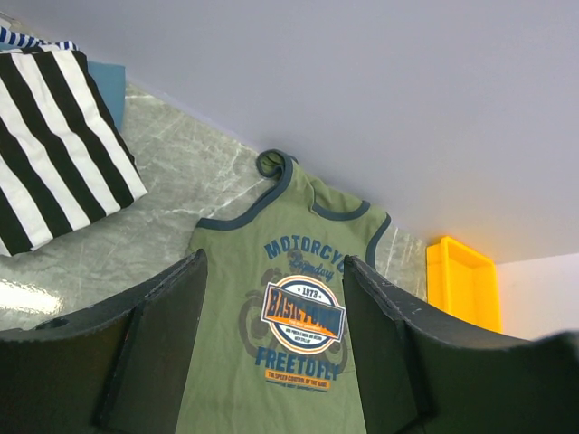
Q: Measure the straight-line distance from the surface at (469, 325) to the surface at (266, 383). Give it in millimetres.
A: 513
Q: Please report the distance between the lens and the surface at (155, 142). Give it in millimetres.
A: 527
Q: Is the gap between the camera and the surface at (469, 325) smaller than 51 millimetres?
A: no
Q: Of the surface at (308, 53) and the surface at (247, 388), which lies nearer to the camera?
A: surface at (308, 53)
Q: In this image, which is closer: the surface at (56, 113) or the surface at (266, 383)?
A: surface at (56, 113)
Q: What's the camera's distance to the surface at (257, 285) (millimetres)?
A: 571
